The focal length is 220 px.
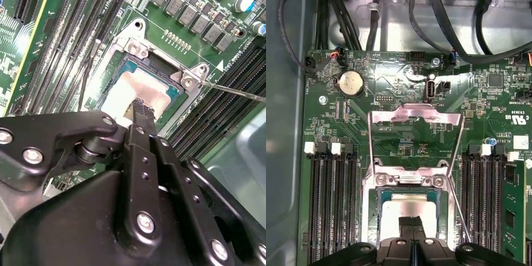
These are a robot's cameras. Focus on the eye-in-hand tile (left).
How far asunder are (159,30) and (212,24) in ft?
0.111

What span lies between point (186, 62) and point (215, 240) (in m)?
0.124

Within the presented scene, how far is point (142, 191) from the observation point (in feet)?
0.241

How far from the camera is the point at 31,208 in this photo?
62 mm

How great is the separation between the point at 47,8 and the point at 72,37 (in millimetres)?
31

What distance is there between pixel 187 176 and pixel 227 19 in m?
0.111

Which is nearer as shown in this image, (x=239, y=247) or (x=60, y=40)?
(x=239, y=247)

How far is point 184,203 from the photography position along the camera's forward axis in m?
0.082

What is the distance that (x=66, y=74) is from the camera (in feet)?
0.524

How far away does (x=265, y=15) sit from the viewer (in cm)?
14.3

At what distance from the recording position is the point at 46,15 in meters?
0.120

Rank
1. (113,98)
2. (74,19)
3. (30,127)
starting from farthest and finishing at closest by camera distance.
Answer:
(113,98)
(74,19)
(30,127)

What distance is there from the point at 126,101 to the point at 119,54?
34 mm

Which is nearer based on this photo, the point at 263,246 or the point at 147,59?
the point at 263,246

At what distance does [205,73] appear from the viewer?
16.3 cm

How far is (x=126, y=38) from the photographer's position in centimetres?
14.9

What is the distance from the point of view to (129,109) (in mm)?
159

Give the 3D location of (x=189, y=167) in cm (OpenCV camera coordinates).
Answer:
(2.9, 1.8, 11.7)

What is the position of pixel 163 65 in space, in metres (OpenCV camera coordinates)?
(0.022, -0.048, 0.159)

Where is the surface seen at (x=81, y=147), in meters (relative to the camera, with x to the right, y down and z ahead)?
(-0.025, 0.007, 0.107)

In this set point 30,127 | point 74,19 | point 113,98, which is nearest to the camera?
point 30,127

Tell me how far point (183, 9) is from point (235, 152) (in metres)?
0.120

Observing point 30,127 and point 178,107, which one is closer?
point 30,127
